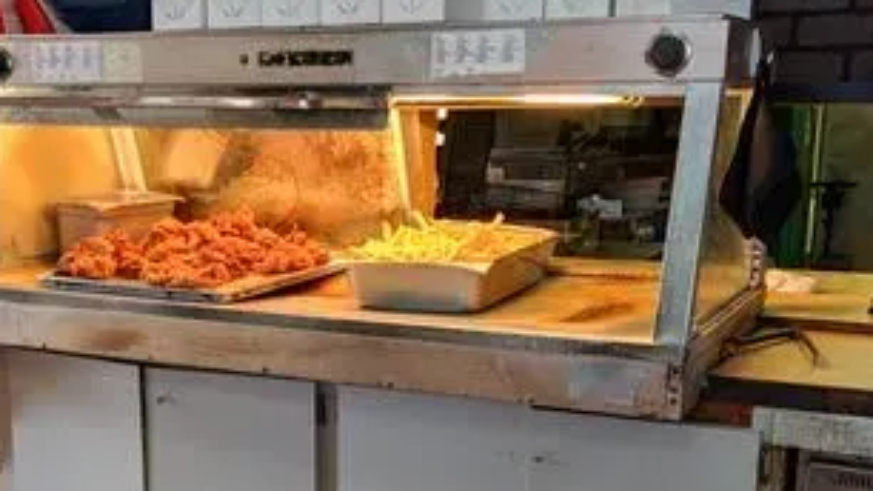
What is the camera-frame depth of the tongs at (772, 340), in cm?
237.7
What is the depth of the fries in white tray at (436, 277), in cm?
232.2
